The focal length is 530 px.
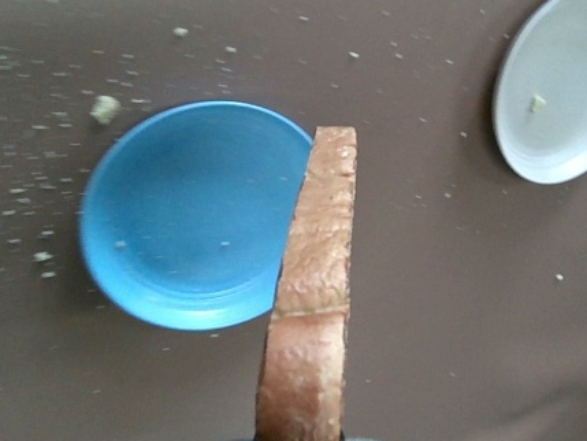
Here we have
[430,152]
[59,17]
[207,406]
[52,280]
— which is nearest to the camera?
[59,17]

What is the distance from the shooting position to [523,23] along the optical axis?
0.47 meters

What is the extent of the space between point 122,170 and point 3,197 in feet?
0.27

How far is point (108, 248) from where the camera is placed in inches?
16.41

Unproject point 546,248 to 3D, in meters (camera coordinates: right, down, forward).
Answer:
(0.309, 0.034, 0.623)

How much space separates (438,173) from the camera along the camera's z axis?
511 mm

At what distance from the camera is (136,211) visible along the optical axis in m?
0.41

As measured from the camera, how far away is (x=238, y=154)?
0.42 metres

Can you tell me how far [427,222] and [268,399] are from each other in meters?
0.44

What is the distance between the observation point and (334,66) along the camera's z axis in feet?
1.40

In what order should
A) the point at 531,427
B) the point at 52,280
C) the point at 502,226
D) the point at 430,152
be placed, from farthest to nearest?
the point at 531,427 → the point at 502,226 → the point at 430,152 → the point at 52,280

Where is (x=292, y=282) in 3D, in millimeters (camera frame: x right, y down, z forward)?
(0, 16, 133)

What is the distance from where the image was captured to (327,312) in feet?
0.41

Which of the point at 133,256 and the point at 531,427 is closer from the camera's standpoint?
the point at 133,256

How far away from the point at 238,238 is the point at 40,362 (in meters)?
0.19

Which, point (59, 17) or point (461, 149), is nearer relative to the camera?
point (59, 17)

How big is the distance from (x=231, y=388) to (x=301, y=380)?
44.3 cm

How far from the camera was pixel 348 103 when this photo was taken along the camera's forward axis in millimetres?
445

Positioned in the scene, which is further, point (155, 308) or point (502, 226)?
point (502, 226)

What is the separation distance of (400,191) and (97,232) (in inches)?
10.58

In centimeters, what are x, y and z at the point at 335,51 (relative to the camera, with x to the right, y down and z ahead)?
(3.4, -13.5, 42.1)

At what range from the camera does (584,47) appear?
19.76 inches

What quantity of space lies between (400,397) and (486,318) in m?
0.14
